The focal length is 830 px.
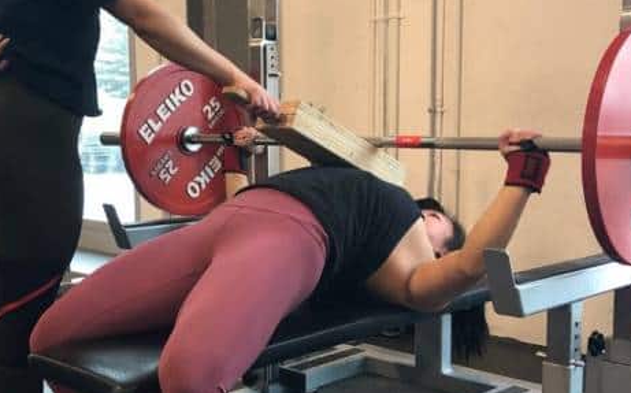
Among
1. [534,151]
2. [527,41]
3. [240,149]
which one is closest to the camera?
[534,151]

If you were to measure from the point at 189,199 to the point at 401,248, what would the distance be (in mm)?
913

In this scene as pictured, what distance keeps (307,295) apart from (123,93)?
162 inches

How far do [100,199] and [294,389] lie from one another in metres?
3.66

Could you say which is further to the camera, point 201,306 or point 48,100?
point 48,100

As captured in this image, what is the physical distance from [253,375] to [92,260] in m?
2.60

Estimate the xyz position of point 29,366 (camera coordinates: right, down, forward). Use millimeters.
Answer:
(-555, 330, 1618)

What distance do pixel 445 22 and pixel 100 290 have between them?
81.1 inches

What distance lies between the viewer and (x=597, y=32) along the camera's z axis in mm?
2768

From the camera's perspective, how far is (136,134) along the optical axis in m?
2.29

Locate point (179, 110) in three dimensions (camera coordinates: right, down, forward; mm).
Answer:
(-383, -244, 2373)

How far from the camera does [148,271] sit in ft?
5.08

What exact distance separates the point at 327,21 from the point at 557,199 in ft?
4.28

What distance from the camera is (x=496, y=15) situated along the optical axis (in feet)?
9.95

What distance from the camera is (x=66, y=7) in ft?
5.57

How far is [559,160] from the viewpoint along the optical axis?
2.88 meters

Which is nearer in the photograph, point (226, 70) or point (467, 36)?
point (226, 70)

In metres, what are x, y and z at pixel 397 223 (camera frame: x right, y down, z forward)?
(0.17, 0.06, 1.71)

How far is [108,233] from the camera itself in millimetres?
5129

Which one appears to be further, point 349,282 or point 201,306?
point 349,282

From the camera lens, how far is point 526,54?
2951mm

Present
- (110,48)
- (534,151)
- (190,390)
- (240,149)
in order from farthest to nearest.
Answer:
(110,48)
(240,149)
(534,151)
(190,390)

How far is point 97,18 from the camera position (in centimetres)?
178
